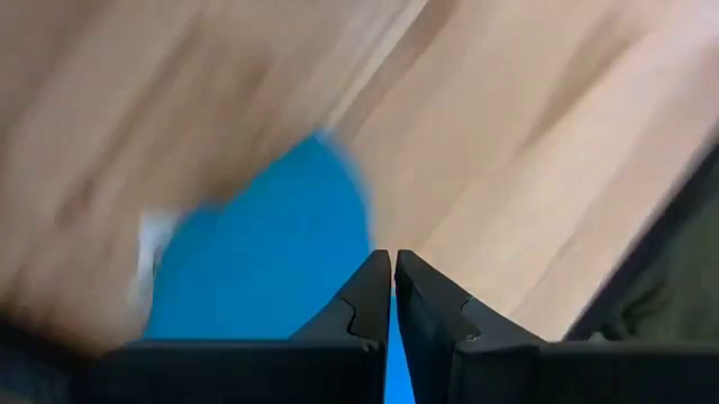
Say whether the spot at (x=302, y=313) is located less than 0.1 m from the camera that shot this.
nope
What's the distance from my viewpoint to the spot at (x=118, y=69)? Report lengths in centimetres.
about 18.0 cm
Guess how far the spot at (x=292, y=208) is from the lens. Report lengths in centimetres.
about 21.6 cm
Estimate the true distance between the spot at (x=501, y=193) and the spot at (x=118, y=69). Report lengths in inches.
about 9.4 in
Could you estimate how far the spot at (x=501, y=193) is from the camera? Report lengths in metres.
about 0.253 m
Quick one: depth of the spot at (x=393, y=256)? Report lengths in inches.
about 9.4 in
